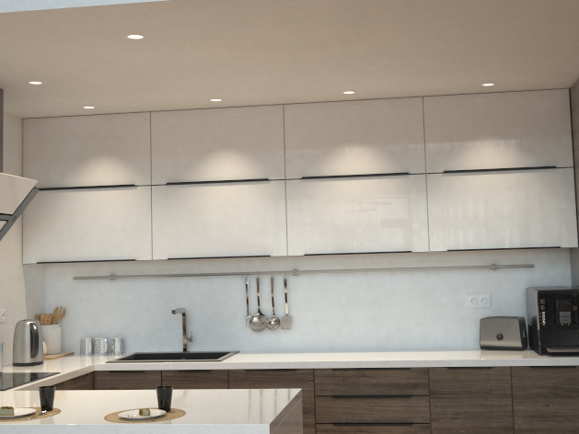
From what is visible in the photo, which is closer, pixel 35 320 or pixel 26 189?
pixel 26 189

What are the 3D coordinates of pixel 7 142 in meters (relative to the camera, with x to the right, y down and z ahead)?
(-1.76, -0.47, 5.13)

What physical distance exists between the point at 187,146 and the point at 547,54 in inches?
89.4

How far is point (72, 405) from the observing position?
3427mm

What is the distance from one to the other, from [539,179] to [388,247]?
3.21ft

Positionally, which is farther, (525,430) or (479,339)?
(479,339)

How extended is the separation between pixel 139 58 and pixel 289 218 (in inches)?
61.3

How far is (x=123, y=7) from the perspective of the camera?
10.2 ft

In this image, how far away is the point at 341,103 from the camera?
197 inches

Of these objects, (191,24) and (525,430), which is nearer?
(191,24)

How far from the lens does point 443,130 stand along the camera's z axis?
4.91 metres

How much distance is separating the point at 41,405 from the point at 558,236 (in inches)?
119

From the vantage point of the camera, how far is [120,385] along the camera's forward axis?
486 centimetres

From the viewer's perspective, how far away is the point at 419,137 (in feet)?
16.2

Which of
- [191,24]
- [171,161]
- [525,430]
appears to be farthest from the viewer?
[171,161]

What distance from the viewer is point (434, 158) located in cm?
490

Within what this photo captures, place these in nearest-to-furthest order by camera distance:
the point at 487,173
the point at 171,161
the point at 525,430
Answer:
the point at 525,430
the point at 487,173
the point at 171,161

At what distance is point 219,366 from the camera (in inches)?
187

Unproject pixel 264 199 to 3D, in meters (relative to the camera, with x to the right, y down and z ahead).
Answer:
(-0.15, -0.11, 5.06)

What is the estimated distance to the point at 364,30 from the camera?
349cm

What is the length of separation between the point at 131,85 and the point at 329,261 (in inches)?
67.8

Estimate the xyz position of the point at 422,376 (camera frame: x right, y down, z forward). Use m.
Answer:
(0.75, 0.89, 4.59)

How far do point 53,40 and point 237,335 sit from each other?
2.48m
